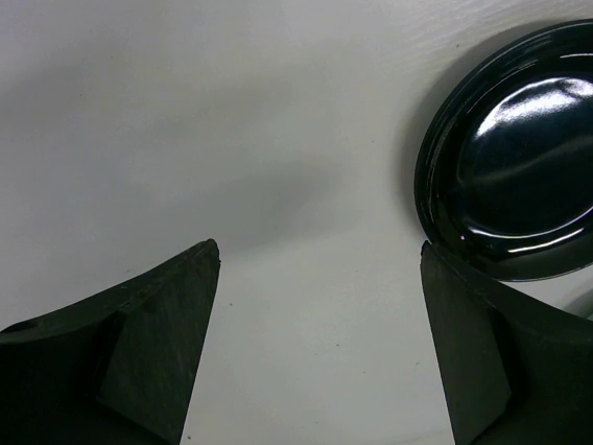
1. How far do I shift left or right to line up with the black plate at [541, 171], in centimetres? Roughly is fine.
Right 12 centimetres
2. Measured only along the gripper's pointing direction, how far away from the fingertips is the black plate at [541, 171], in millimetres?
75 millimetres
